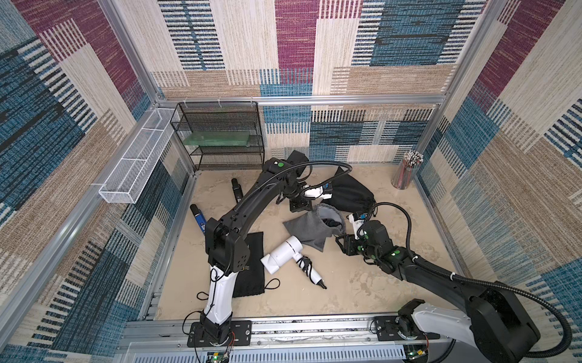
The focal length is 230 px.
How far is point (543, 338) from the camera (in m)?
0.63
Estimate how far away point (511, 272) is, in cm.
71.2
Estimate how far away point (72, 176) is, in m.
0.59
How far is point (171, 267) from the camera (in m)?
0.92
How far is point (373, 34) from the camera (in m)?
0.78
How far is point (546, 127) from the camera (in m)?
0.60
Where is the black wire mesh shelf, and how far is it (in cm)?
(215, 135), 108.9 cm
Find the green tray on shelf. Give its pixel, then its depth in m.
(201, 138), 1.006 m
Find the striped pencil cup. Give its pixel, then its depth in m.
(401, 179), 1.088 m
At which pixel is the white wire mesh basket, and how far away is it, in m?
(126, 181), 0.720 m
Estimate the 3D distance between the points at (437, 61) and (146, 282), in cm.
138.5
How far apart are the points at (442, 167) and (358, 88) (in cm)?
51.7
